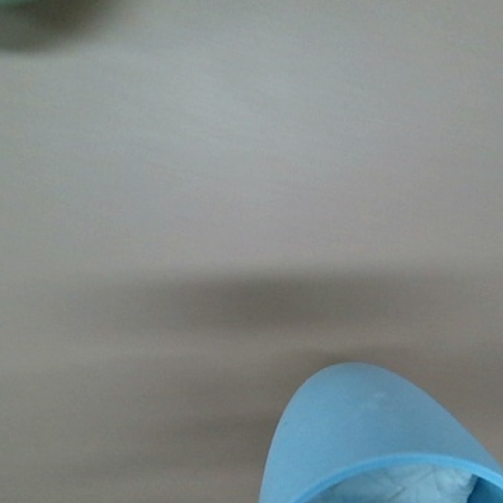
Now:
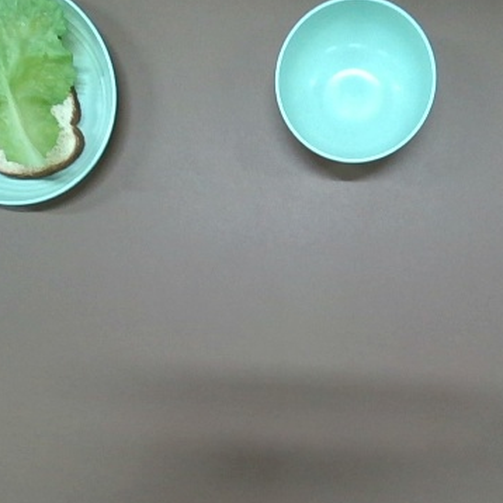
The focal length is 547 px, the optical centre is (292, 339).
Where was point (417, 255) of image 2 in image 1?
[179, 190]
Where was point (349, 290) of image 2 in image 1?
[65, 268]
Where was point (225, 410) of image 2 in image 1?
out of view
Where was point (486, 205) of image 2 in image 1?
[293, 82]
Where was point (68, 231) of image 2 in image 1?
out of view
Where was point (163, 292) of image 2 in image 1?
out of view
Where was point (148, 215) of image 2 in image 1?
out of view
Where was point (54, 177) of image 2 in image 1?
out of view
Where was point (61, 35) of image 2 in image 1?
out of view
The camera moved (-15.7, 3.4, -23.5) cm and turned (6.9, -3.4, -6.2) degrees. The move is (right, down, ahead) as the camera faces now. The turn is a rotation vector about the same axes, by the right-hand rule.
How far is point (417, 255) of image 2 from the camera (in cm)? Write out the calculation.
Match in image 1: (179, 190)
Lens distortion: small
Without the rotation = (179, 190) rotated by (-6.9, 3.4, 6.2) degrees = (228, 251)
Disparity in x = 228 − 417 = -189 px
Pixels from centre = 228 − 292 = -64 px
Depth = (focal length × move right − pixels from centre × move ahead) ÷ disparity = (547 × (-15.7) − (-64) × (-23.5)) ÷ (-189) = (-8587.9 − 1504) ÷ (-189) = -10091.9 ÷ (-189) = 53.4 cm
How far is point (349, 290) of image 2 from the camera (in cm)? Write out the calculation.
Match in image 1: (65, 268)
Lens distortion: small
Without the rotation = (65, 268) rotated by (-6.9, 3.4, 6.2) degrees = (109, 313)
Disparity in x = 109 − 349 = -240 px
Pixels from centre = 109 − 292 = -183 px
Depth = (focal length × move right − pixels from centre × move ahead) ÷ disparity = (547 × (-15.7) − (-183) × (-23.5)) ÷ (-240) = (-8587.9 − 4300.5) ÷ (-240) = -12888.4 ÷ (-240) = 53.7 cm
